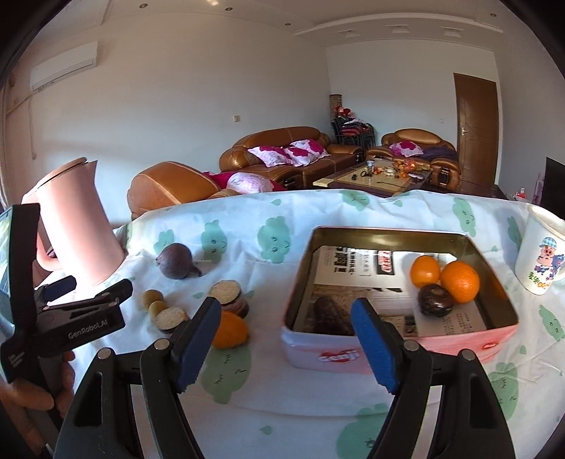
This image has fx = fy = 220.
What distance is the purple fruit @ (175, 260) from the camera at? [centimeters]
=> roughly 24.7 cm
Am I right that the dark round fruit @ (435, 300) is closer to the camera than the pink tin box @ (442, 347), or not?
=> no
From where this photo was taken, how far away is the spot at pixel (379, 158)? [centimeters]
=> roughly 301.7 cm
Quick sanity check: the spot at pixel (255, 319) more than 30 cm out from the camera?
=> no
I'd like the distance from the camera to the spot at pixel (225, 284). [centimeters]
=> roughly 20.8 cm
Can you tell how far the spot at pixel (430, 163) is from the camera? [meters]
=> roughly 2.457 m
